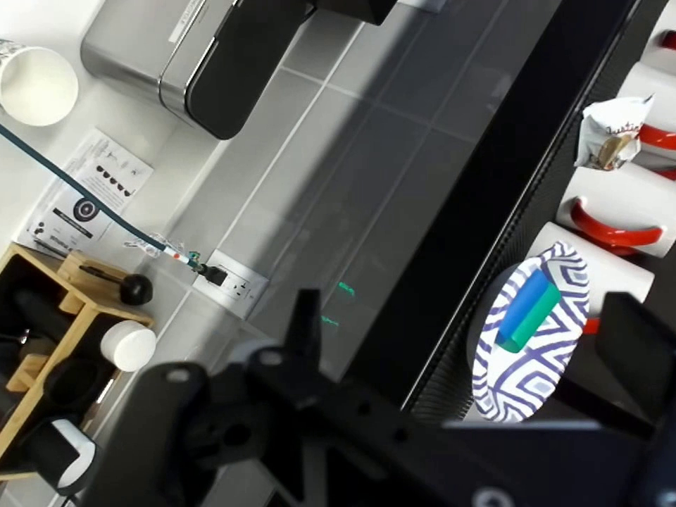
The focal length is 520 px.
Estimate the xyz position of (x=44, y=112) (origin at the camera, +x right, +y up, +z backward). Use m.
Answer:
(-0.349, 0.168, -0.633)

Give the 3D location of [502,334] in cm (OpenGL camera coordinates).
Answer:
(11.9, -5.9, -36.9)

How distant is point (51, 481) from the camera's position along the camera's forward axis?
2.203ft

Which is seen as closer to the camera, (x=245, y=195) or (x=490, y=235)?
(x=490, y=235)

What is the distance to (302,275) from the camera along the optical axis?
769 mm

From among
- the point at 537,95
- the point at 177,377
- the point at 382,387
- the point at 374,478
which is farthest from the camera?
the point at 537,95

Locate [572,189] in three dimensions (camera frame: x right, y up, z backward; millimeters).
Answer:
(235, 65, -509)

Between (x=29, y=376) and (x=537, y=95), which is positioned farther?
(x=29, y=376)

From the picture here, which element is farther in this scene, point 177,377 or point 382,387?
point 382,387

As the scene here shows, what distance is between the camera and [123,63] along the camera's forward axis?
692 millimetres

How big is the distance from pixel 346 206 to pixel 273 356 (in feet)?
2.224

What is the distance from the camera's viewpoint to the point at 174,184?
889 mm

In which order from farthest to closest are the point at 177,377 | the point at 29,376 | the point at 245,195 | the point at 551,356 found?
the point at 245,195 → the point at 29,376 → the point at 551,356 → the point at 177,377

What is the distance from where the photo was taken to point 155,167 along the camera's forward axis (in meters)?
0.912

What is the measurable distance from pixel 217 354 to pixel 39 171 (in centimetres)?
36.6

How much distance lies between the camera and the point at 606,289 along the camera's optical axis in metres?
0.452

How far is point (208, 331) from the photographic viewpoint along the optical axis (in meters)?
0.785

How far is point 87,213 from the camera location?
846 mm

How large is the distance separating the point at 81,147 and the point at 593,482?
85.3cm

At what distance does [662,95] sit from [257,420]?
1.783 feet

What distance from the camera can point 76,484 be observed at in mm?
680

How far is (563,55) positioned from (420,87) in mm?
454

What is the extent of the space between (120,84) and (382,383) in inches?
24.03
